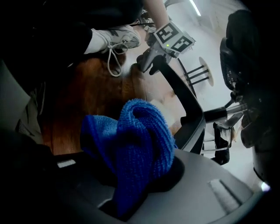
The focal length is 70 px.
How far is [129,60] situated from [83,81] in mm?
219

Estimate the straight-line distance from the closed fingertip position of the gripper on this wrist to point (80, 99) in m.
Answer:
0.147

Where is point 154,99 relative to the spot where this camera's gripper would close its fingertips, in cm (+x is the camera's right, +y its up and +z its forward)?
(7.4, 9.9, 18.2)

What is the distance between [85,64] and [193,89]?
107.39 inches

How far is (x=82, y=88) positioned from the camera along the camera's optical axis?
12.5 cm

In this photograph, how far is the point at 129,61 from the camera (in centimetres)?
25.1

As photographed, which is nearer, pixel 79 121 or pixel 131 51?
pixel 79 121

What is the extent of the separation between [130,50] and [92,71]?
263 mm

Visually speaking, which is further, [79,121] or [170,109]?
[170,109]

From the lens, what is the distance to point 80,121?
0.110 metres

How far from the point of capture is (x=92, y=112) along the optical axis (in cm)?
13.0

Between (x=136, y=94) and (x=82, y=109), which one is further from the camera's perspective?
(x=136, y=94)

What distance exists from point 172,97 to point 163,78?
147 millimetres

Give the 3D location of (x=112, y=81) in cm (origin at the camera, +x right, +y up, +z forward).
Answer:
(-7.9, 8.3, 18.1)

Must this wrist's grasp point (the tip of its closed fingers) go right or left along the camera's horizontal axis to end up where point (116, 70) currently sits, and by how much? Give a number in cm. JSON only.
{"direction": "left", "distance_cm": 6.8}

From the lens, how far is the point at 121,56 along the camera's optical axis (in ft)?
0.743

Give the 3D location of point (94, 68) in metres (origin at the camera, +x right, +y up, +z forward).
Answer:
(-0.129, 0.120, 0.151)

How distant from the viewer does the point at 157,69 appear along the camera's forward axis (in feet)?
0.737

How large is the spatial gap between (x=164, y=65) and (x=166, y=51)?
0.048 m

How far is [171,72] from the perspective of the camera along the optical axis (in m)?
0.196

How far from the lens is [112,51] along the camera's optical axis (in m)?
0.157

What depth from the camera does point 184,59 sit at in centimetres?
191.2

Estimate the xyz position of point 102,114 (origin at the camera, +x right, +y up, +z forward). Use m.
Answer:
(-0.086, -0.012, 0.144)

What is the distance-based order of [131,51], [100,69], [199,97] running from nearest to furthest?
1. [100,69]
2. [131,51]
3. [199,97]

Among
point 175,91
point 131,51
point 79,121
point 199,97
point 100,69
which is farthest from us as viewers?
point 199,97

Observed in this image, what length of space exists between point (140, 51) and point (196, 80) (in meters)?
2.434
